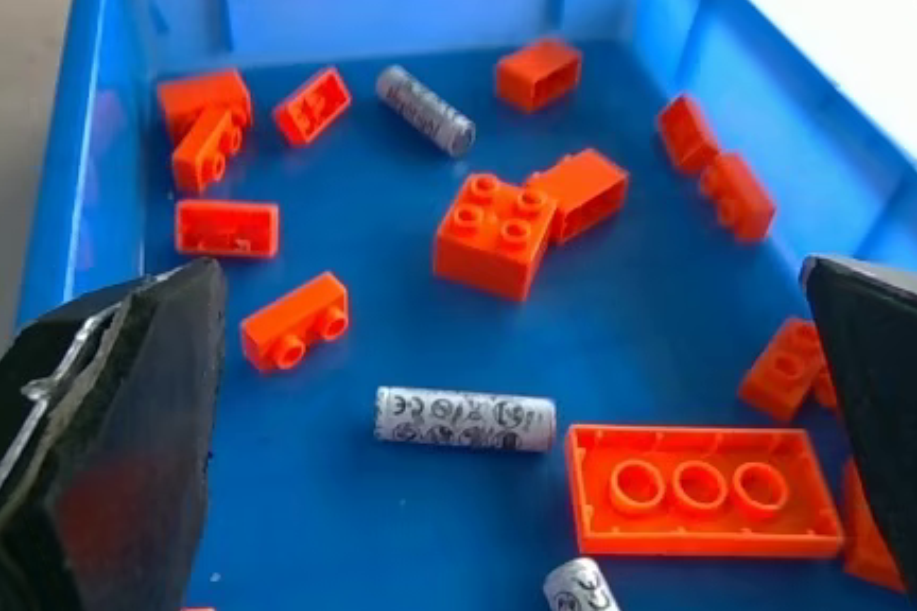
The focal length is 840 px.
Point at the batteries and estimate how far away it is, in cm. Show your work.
Pixel: (465, 419)
Edges: (377, 413), (554, 427)
Span in pixels = sqrt((554 - 377)^2 + (427 - 413)^2) = 178 px
Real span: about 4.6 cm
Distance = focal length * real span / span in pixels = 840 * 4.6 / 178 = 21.7 cm
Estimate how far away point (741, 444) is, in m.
0.21
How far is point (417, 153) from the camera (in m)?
0.31
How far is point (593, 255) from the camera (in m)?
0.28
